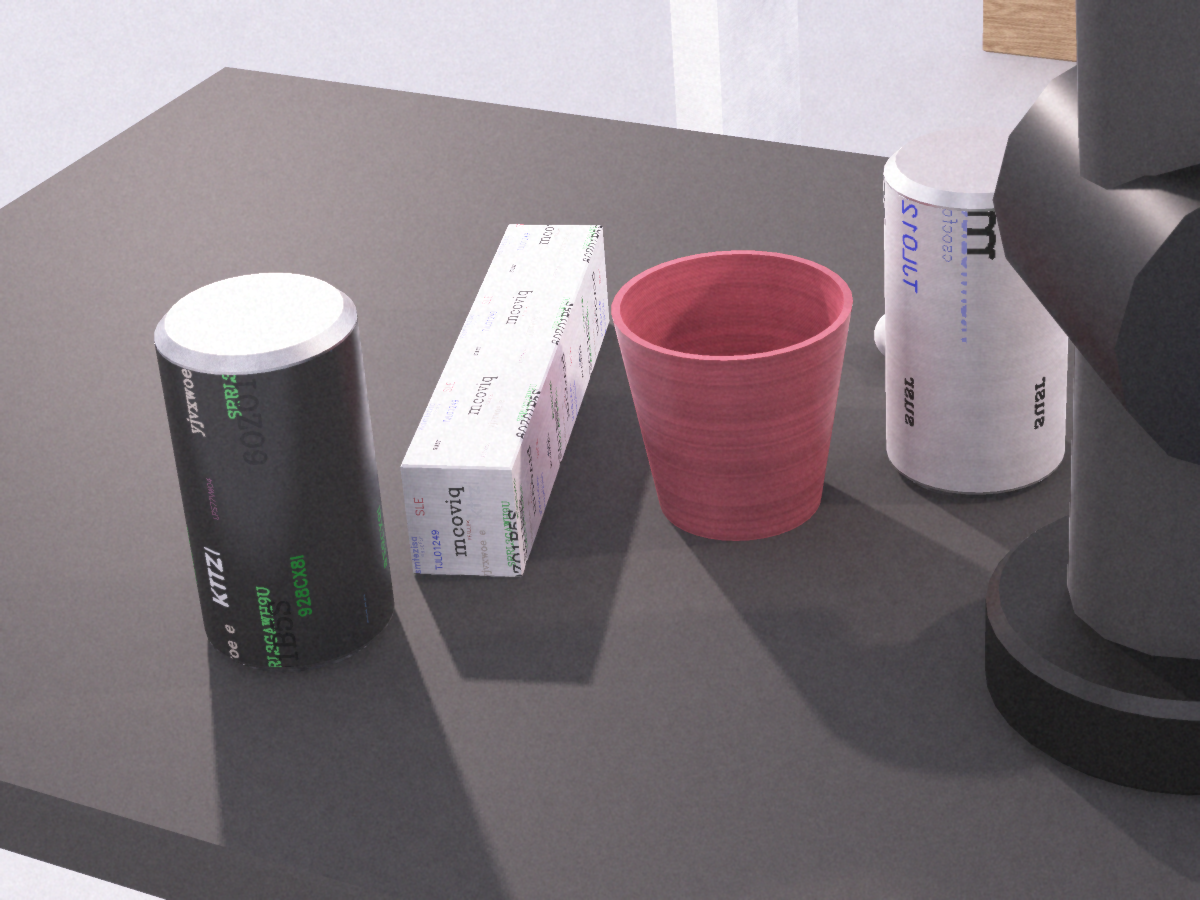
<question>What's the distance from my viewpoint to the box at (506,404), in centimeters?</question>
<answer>91 cm</answer>
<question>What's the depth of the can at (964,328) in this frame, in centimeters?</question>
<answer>88 cm</answer>
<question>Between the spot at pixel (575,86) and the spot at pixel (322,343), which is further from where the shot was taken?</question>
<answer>The spot at pixel (575,86)</answer>
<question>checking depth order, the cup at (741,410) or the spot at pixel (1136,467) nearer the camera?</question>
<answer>The spot at pixel (1136,467)</answer>
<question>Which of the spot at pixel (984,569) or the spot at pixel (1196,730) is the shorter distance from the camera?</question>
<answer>The spot at pixel (1196,730)</answer>
